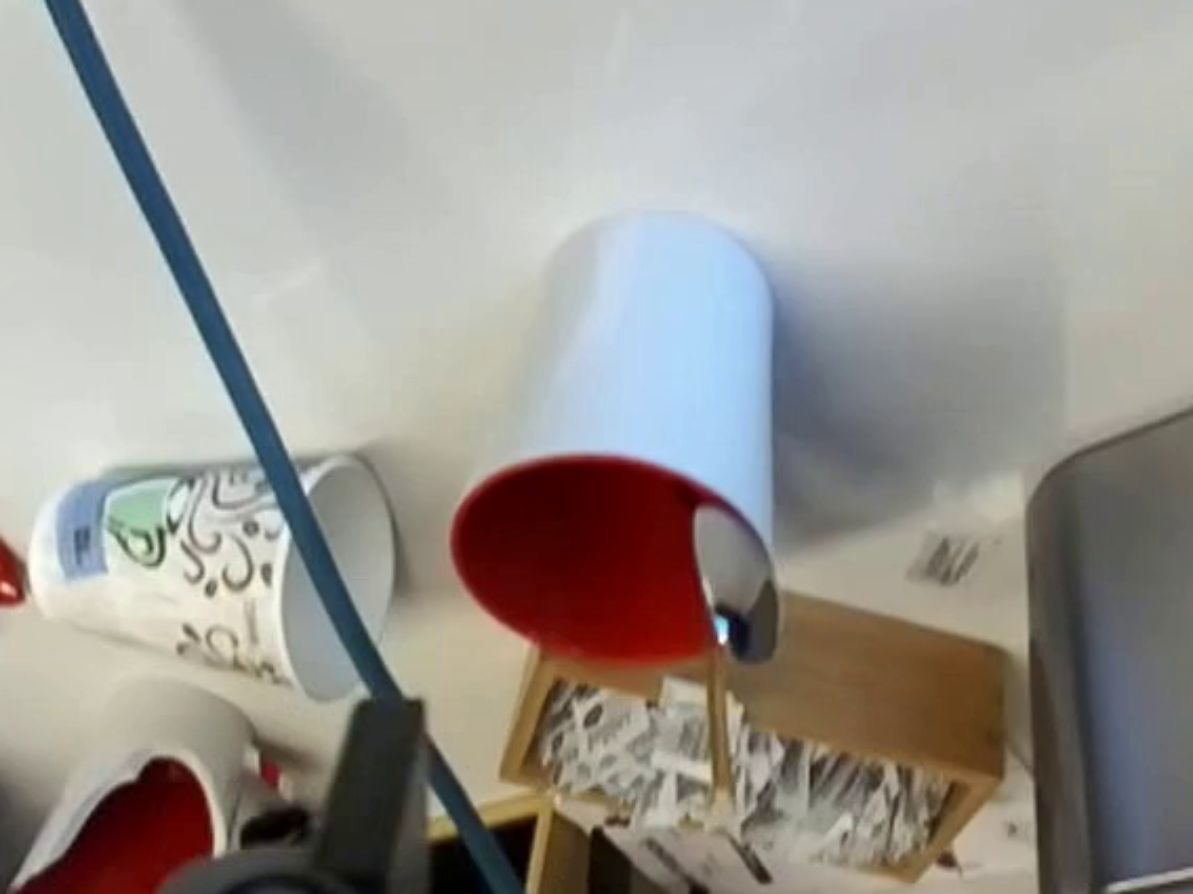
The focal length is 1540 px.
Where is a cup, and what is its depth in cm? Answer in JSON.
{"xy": [634, 442], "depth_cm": 39.0}
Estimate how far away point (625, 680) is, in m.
0.553
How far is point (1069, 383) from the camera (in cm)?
49.1
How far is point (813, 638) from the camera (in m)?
0.580
